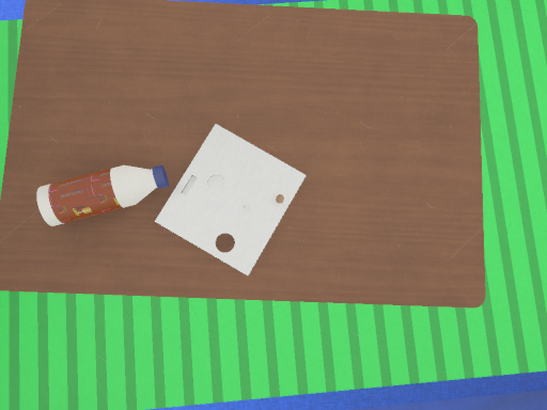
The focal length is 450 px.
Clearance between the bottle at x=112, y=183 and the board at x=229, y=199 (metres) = 0.011
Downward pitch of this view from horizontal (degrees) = 82
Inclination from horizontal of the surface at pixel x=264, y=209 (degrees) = 0
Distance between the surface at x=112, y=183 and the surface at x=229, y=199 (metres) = 0.154
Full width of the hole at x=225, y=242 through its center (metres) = 0.027
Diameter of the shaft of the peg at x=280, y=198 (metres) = 0.011
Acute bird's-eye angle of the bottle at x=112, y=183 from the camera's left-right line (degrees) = 15
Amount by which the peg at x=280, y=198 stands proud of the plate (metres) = 0.010
